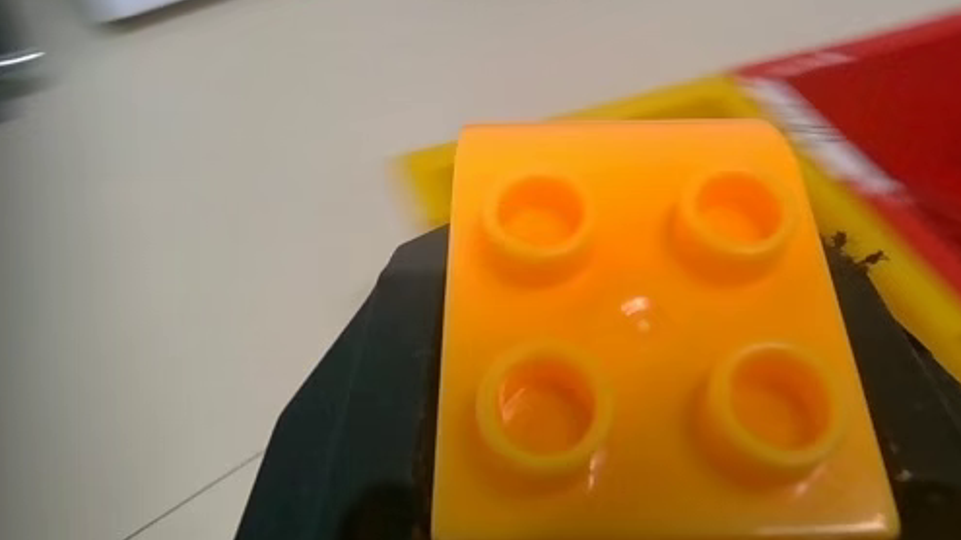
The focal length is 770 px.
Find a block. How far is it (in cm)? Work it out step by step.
Position in the image: (655, 424)
Endpoints: (443, 360), (850, 354)
Apparent size = √((850 - 443)² + (360 - 354)²) = 407 px
Physical size ≈ 3.4 cm
Distance = focal length × physical size / apparent size = 770 × 3.4 / 407 = 6.4 cm
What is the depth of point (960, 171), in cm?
30.4
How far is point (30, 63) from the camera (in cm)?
40.9
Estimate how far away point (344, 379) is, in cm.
6.5
